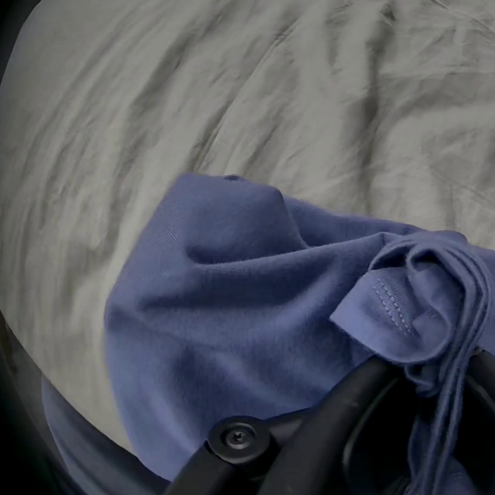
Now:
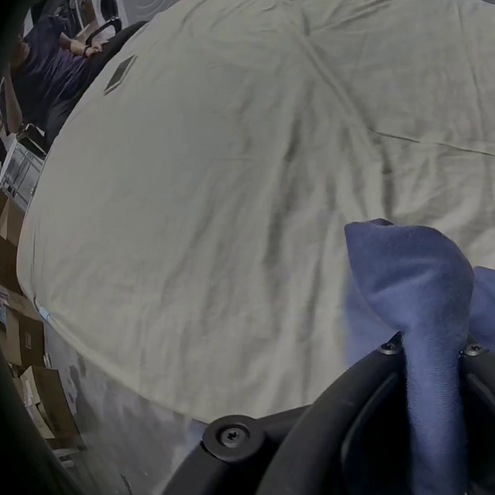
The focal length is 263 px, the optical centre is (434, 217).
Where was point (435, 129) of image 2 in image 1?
[471, 6]
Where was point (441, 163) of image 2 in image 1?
[473, 40]
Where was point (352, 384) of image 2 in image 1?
on the gripper
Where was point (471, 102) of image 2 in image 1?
out of view
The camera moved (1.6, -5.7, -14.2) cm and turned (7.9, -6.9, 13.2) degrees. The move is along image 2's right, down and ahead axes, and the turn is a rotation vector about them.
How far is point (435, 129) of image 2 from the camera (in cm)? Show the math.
Same point in image 1: (471, 6)
Lens distortion: too large to triangulate
Depth: about 37.0 cm
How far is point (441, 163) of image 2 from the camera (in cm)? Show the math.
Same point in image 1: (473, 40)
Lens distortion: too large to triangulate
Depth: about 34.7 cm
